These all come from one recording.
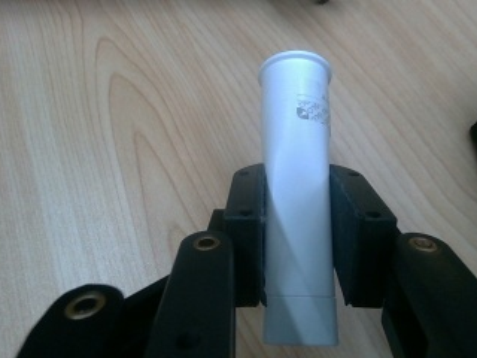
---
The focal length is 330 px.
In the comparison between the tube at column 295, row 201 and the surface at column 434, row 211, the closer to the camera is the tube at column 295, row 201.
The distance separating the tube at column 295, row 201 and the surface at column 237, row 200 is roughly 2 cm.
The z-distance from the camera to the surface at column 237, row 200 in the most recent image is 8 cm.
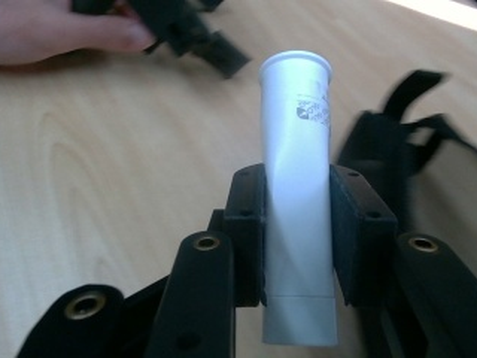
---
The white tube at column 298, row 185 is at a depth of 9 cm.
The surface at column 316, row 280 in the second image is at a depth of 9 cm.
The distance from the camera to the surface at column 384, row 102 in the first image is 17 cm.
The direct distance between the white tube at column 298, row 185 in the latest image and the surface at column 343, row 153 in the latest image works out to 10 cm.
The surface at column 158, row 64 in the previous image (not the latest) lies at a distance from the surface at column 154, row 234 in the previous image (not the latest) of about 9 cm.
